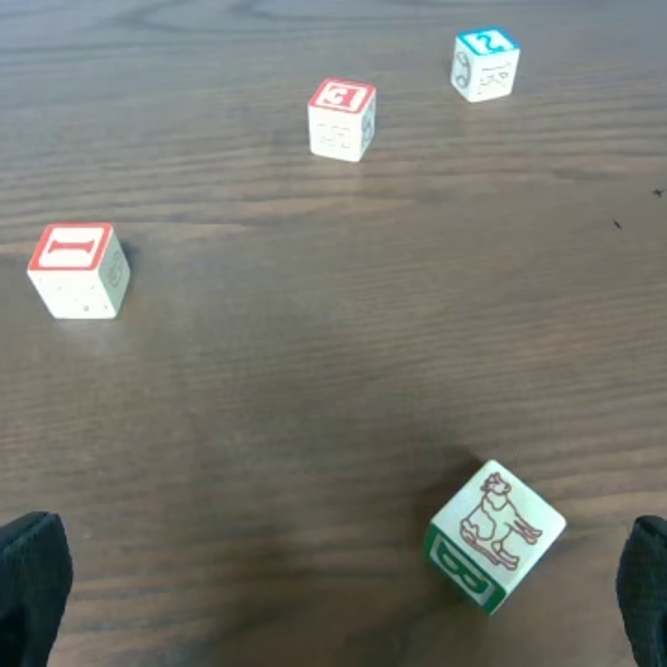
**Could you tell me the width of the green-edged picture cube at pixel [495, 538]?
A. 7.2 cm
B. 3.8 cm**
B. 3.8 cm

**Estimate the camera's range to the green-edged picture cube at pixel [495, 538].
A. 9.5 cm
B. 17.8 cm**
B. 17.8 cm

